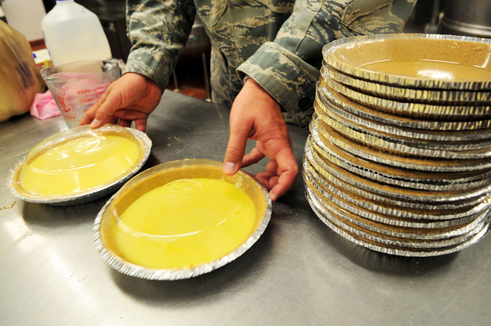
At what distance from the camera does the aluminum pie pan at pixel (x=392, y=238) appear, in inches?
17.9 inches or so.
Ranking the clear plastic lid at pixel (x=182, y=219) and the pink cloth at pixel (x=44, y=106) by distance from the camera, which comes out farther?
I think the pink cloth.
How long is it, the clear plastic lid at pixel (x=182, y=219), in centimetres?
21.8 centimetres end to end.
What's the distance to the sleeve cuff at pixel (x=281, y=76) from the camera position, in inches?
Depth: 24.2 inches.
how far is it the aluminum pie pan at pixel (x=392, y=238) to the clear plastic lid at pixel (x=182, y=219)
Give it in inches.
The distance is about 9.8 inches.
